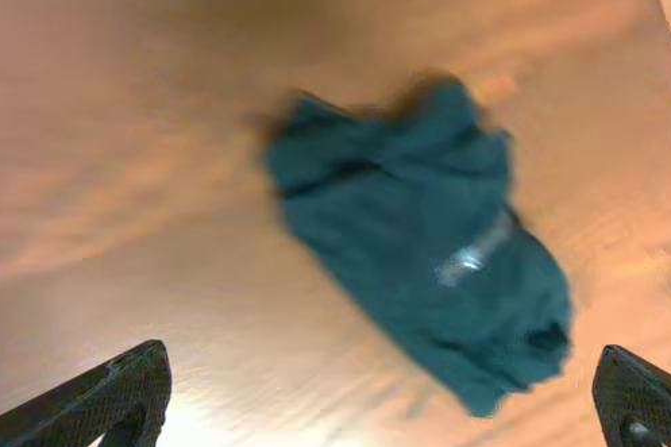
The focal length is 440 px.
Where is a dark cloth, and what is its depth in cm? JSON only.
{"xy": [392, 185], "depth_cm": 29.0}
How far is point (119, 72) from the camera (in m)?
0.246
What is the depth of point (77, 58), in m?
0.240
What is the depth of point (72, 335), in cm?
23.4
